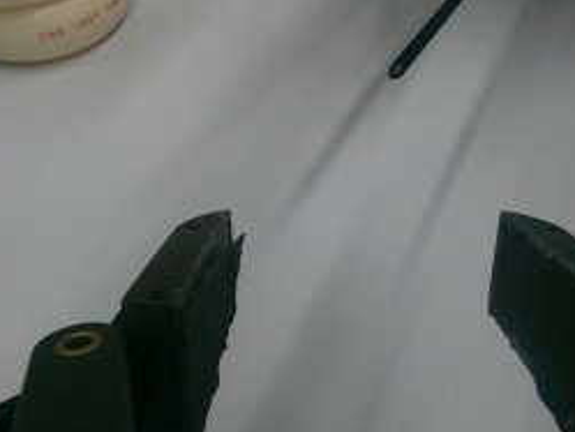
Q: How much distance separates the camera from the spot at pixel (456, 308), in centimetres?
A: 20.3 centimetres
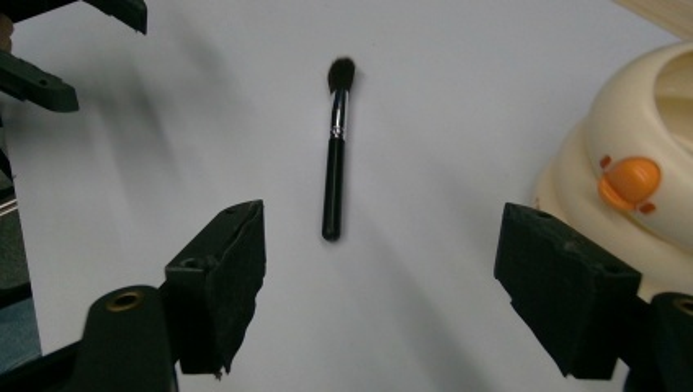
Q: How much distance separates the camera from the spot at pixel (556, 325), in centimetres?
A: 7.6 centimetres
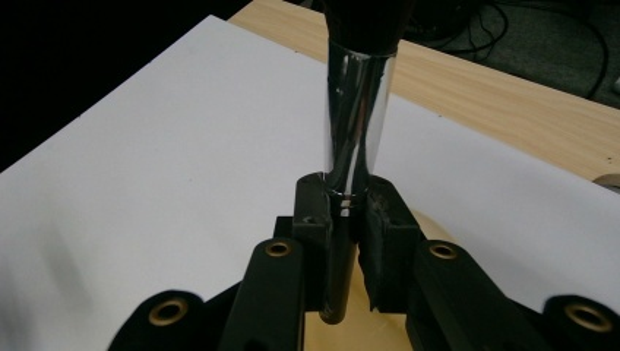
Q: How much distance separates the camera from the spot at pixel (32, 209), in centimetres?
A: 37.0 centimetres
